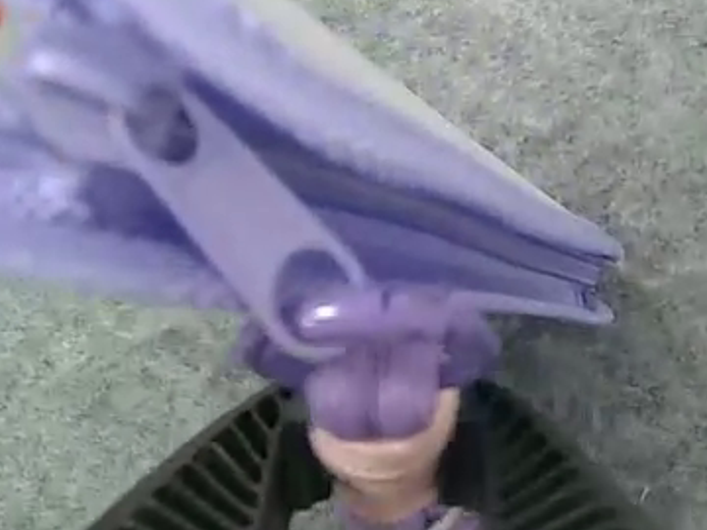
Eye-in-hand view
### Find the distance between the point at (89, 320) and the camera. Give it in centimeters. Tell me briefly.
Roughly 26.3 cm from the viewpoint.

### Assess if the point at (623, 409) is at a larger distance from the camera than the point at (672, 77). True or false?
false

### So how far away from us is the point at (594, 103) in this picture in centimeters? Tell me briefly.
I'd say 26.9 cm.

